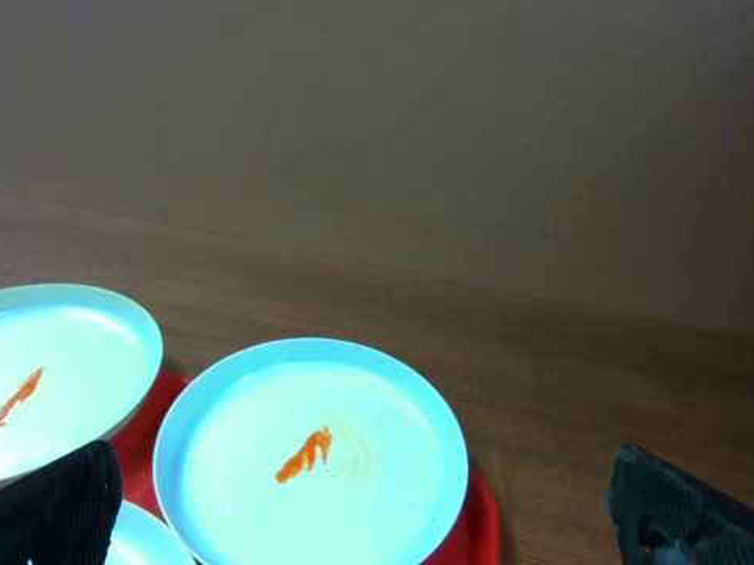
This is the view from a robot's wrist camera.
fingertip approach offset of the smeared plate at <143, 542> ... 10.2 centimeters
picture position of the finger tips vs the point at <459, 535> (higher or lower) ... Higher
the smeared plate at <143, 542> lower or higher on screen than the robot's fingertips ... Lower
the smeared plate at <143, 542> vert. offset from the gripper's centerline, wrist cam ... Down: 15.1 centimeters
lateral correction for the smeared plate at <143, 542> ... Left
